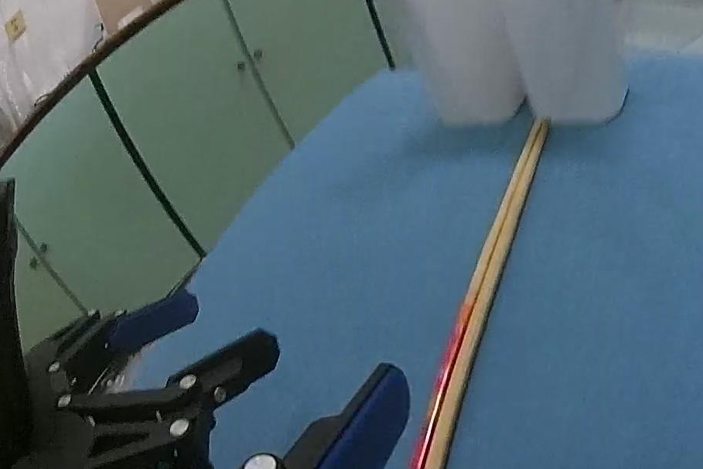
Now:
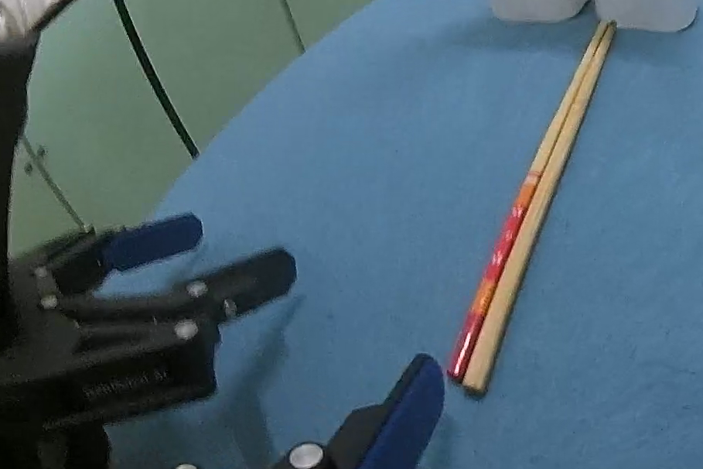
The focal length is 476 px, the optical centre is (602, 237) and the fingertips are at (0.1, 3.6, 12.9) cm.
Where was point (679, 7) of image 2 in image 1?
[606, 96]
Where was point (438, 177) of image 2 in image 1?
[397, 295]
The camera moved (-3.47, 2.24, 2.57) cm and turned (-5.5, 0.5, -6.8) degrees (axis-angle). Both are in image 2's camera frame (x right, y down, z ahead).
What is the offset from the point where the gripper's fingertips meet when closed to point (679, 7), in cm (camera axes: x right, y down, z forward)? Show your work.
Match in image 1: (606, 96)
Lens distortion: too large to triangulate
Depth ≈ 26.6 cm
Right of the camera ≈ 4.8 cm
Down from the camera ≈ -14.2 cm
From the fingertips = (right, down, depth) − fingertips = (4.8, -14.2, 26.6) − (0.1, 3.6, 12.9) = (4.7, -17.8, 13.7) cm
Between the fingers? no
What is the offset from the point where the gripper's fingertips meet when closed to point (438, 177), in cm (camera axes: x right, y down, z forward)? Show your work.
Match in image 1: (397, 295)
Lens distortion: too large to triangulate
Depth ≈ 19.8 cm
Right of the camera ≈ -7.1 cm
Down from the camera ≈ -2.6 cm
From the fingertips = (right, down, depth) − fingertips = (-7.1, -2.6, 19.8) − (0.1, 3.6, 12.9) = (-7.2, -6.2, 6.9) cm
Between the fingers? no
